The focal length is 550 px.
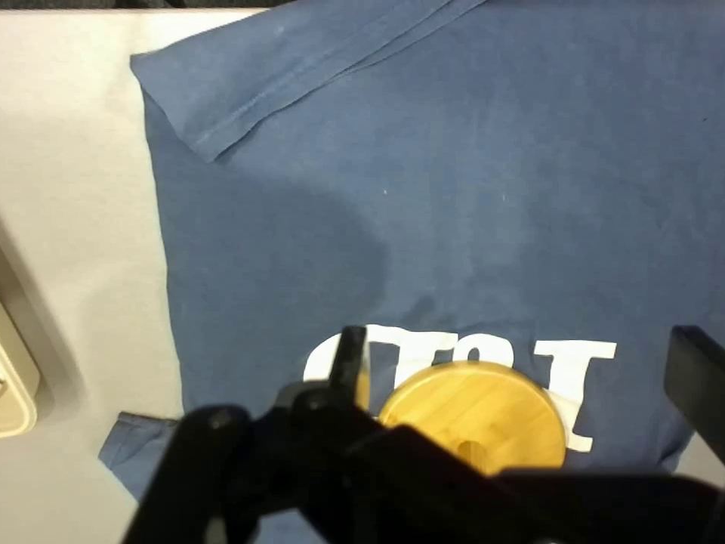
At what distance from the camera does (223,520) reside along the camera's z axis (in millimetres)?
89

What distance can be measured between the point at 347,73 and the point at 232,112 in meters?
0.08

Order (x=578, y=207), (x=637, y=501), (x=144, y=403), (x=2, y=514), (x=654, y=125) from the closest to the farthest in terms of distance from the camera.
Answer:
(x=637, y=501), (x=654, y=125), (x=578, y=207), (x=144, y=403), (x=2, y=514)

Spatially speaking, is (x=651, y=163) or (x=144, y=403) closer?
(x=651, y=163)

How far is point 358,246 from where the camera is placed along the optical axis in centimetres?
42.2

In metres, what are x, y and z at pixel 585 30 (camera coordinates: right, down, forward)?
(0.143, -0.155, 0.344)

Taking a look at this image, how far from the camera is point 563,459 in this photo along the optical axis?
0.45 metres

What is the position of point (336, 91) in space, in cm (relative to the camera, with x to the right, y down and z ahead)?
(-1.7, -12.4, 38.4)

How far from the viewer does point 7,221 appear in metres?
0.46

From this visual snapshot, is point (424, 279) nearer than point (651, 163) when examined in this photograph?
No

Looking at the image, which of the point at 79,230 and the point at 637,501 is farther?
the point at 79,230

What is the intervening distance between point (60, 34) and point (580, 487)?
452 mm

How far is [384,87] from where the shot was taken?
378 millimetres

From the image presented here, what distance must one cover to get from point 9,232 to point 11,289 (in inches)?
1.96

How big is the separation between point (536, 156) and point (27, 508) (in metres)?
0.59

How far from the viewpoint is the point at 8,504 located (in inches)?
22.91

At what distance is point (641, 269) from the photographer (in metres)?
0.40

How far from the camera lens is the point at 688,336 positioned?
0.463 ft

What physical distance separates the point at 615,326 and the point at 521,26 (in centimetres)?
23.1

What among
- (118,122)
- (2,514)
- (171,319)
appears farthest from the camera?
(2,514)

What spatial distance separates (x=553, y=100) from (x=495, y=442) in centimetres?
27.1

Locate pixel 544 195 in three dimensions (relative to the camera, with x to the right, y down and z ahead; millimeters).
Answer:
(130, -55, 386)

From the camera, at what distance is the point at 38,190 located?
0.45 metres
